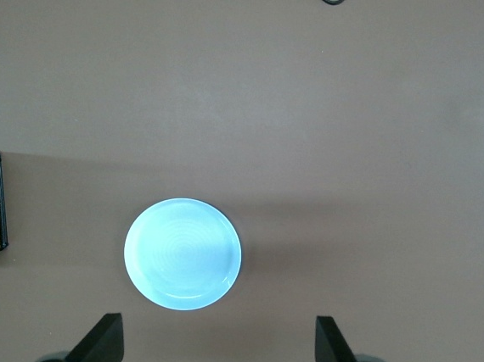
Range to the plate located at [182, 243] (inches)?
21.1
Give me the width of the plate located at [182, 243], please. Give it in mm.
188
